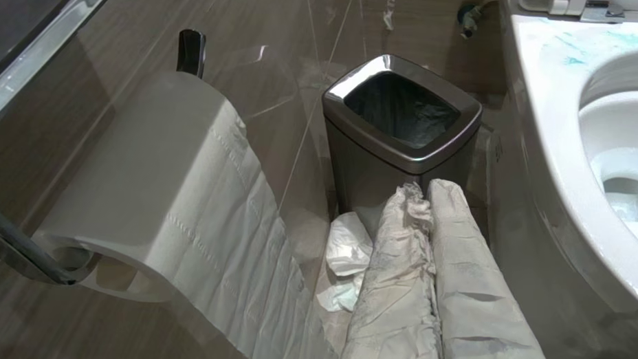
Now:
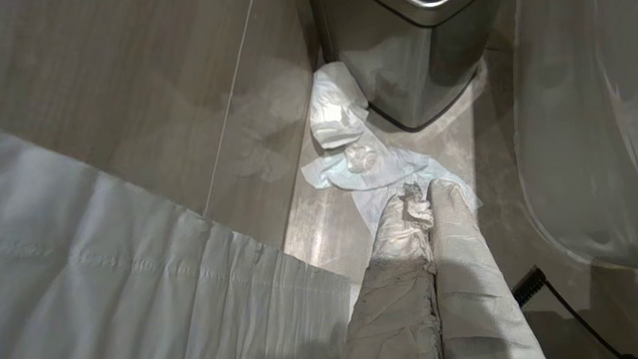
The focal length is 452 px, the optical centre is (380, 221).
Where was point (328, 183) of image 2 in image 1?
[339, 306]
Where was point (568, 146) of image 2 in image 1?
[532, 267]
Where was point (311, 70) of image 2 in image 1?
[329, 221]
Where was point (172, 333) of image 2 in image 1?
[263, 284]
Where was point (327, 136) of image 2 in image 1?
[340, 266]
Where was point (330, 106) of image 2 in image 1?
[342, 246]
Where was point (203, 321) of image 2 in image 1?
[274, 295]
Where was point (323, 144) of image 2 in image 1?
[336, 273]
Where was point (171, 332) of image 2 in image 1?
[263, 283]
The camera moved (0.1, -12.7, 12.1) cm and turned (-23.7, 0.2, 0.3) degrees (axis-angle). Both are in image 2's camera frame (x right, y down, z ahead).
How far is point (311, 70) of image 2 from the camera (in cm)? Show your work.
Match in image 1: (329, 221)
Lens distortion: small
Corrected for the turn = (329, 221) rotated by (23.7, -0.2, -0.3) degrees = (322, 23)
Parallax in y = 23 - 70 = -47 px
Pixels from centre = 23 - 221 = -198 px
Depth = (focal length * move down - pixels from centre * move ahead) / parallax = (452 * (-12.7) - (-198) * 12.1) / (-47) = (-5740.4 - (-2395.8)) / (-47) = -3344.6 / (-47) = 71.2 cm
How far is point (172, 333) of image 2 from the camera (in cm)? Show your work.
Match in image 1: (263, 284)
Lens distortion: small
Corrected for the turn = (263, 284) rotated by (23.7, -0.2, -0.3) degrees = (258, 94)
Parallax in y = 94 - 333 = -239 px
Pixels from centre = 94 - 221 = -127 px
Depth = (focal length * move down - pixels from centre * move ahead) / parallax = (452 * (-12.7) - (-127) * 12.1) / (-239) = (-5740.4 - (-1536.7)) / (-239) = -4203.7 / (-239) = 17.6 cm
